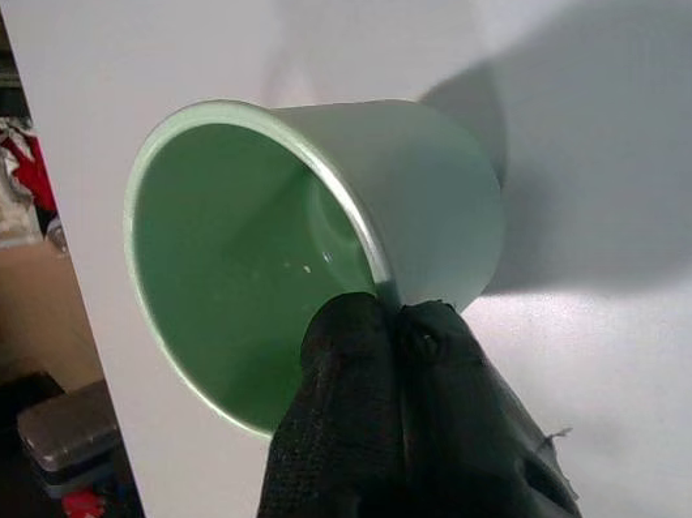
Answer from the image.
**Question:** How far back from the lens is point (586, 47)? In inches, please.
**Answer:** Close to 6.1 in.

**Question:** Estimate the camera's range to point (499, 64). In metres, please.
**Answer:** 0.172 m, roughly.

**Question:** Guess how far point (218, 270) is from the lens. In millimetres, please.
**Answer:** 161 mm or so.

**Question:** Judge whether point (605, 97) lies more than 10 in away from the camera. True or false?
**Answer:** False.

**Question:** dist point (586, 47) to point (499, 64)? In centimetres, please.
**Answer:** ~2.8 cm

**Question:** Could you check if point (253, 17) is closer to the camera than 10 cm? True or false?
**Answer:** False.

